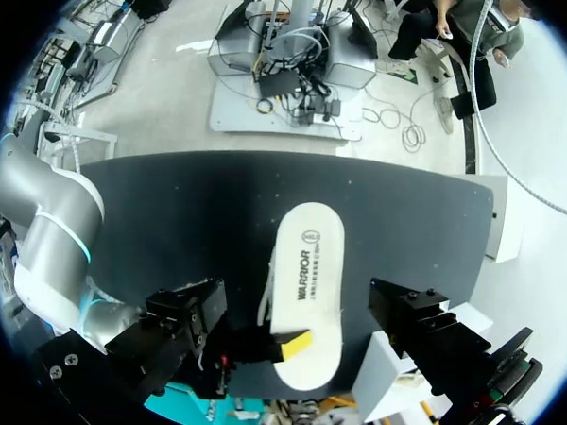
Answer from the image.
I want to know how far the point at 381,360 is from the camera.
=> 12.2 in
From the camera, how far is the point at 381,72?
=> 38.2 in
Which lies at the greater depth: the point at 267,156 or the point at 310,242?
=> The point at 267,156
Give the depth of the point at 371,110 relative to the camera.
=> 39.8 in
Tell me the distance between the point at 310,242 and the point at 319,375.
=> 7.2 in
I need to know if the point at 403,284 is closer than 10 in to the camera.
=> No
